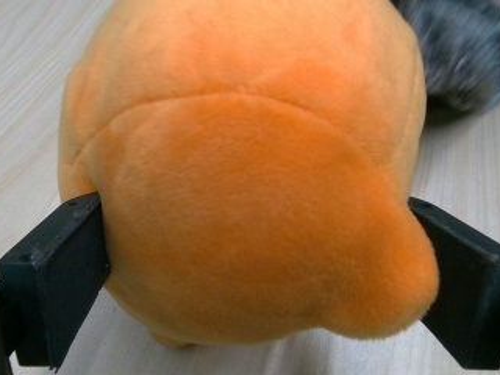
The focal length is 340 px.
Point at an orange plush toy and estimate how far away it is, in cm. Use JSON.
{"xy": [242, 107], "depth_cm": 6.3}
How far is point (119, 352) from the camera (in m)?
0.136
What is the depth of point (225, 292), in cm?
7.1
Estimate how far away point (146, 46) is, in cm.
7.0
